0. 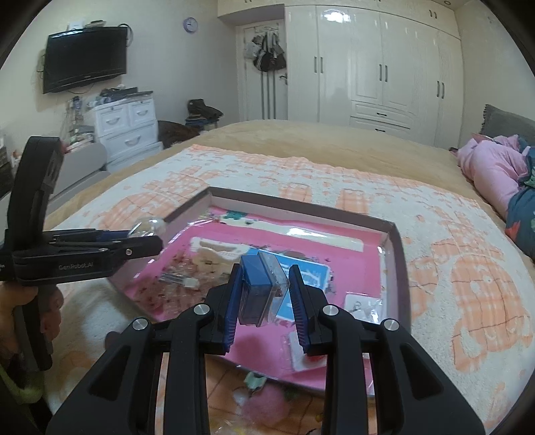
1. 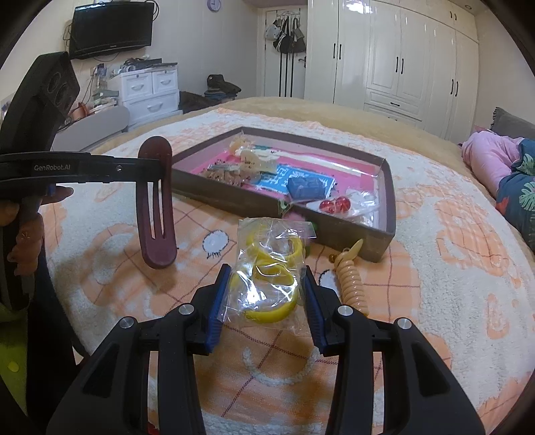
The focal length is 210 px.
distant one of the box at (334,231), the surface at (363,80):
the surface at (363,80)
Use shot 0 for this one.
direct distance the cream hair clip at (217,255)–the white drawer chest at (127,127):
148 centimeters
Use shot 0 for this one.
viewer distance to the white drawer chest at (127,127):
111 centimeters
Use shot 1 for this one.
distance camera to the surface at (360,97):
201 centimeters
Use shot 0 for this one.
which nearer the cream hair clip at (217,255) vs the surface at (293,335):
the surface at (293,335)
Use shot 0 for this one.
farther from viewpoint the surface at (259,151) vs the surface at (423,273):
the surface at (259,151)
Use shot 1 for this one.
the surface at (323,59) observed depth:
191 centimeters
